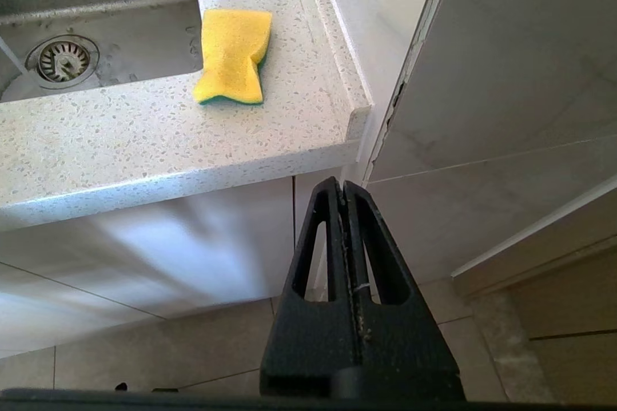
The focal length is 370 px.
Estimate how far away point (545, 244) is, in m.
0.754
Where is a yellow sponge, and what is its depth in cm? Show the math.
Pixel: (237, 29)
Opposite edges: (202, 53), (261, 60)
Size in pixels = √((261 − 202)² + (60 − 53)²) = 59 px
Physical size ≈ 5.3 cm
Distance from the camera = focal length × physical size ÷ size in pixels = 370 × 5.3 ÷ 59 = 33.2 cm
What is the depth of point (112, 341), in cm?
108.0
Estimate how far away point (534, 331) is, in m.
1.032
